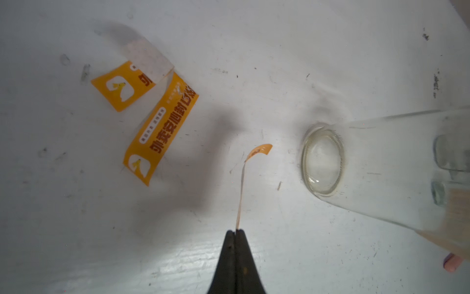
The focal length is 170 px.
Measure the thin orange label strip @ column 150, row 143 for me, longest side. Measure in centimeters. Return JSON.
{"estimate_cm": 6.5}
